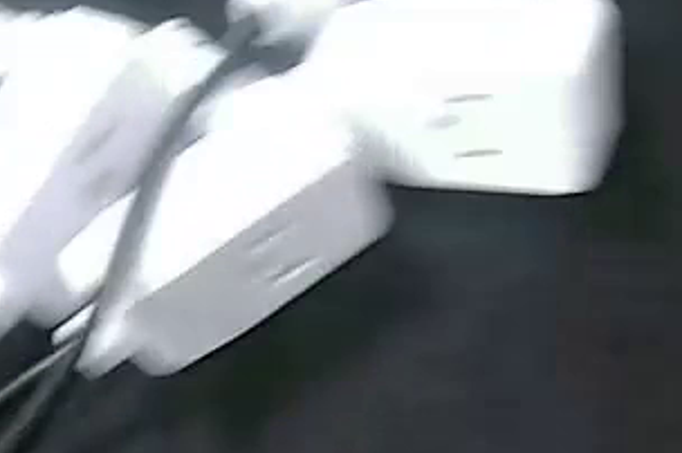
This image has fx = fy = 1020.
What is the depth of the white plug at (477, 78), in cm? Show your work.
Actual size ≈ 5.3 cm
Edge pixels: (335, 98), (618, 59)
Size in pixels = √((618 − 335)² + (98 − 59)²) = 286 px
Distance = focal length × actual size / size in pixels = 1020 × 5.3 / 286 = 18.9 cm
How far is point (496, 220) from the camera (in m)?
0.199
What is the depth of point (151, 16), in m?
0.230
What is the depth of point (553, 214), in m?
0.197
